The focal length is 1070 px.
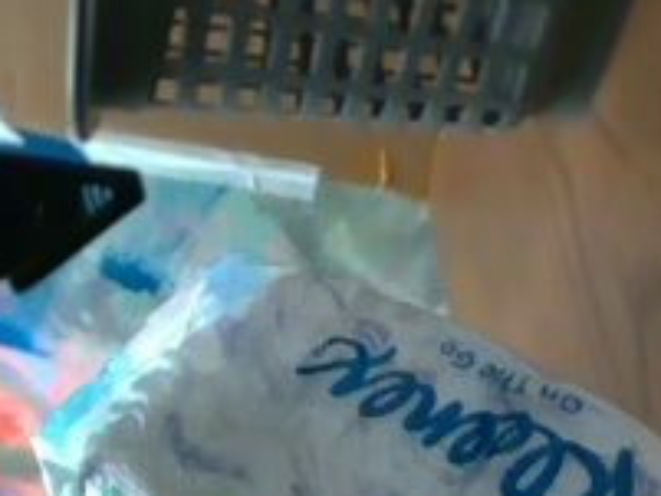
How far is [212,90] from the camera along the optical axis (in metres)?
0.582

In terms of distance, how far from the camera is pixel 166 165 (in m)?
1.049

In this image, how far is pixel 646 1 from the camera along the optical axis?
545mm

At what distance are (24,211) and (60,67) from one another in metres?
0.545

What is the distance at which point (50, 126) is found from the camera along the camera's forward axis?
37.90 inches

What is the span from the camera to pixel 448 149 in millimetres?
966

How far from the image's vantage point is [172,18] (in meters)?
0.541

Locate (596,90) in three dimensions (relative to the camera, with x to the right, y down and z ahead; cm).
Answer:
(15.1, -8.8, 59.8)

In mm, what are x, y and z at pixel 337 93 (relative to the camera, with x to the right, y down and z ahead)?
(5, -82, 585)

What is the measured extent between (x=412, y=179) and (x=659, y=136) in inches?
21.54

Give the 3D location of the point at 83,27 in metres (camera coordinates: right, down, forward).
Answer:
(-0.117, -0.105, 0.537)

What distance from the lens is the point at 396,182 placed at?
41.23 inches

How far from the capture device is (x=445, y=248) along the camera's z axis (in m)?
0.918

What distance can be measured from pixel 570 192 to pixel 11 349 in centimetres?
72.0

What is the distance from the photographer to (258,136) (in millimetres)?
1033
